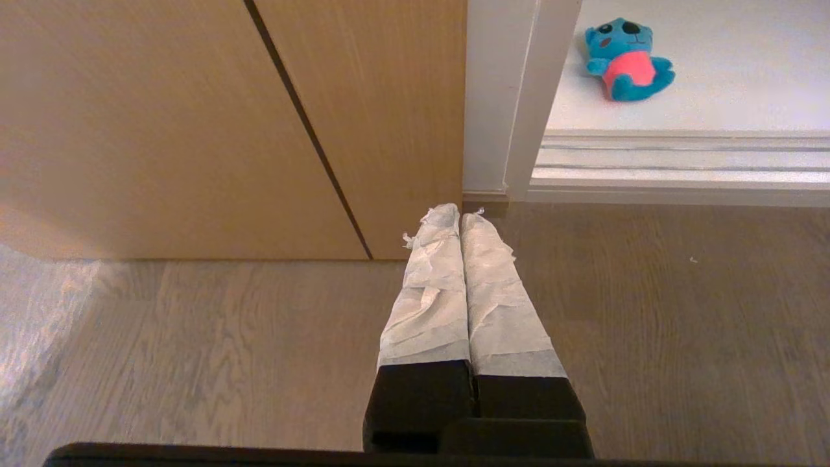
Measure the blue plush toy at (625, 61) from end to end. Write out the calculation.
Actual span: about 15.2 cm
Opposite edges: (603, 24), (648, 97)
Span in the image = sqrt((648 - 603)^2 + (97 - 24)^2) = 86 px
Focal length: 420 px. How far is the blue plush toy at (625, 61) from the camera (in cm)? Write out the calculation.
Depth = focal length * actual span / span in the image = 420 * 15.2 / 86 = 74.2 cm
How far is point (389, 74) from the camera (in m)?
0.349
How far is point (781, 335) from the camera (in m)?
0.648
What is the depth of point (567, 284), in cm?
70.5
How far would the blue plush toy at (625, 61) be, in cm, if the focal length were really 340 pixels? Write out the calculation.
Depth = focal length * actual span / span in the image = 340 * 15.2 / 86 = 60.1 cm
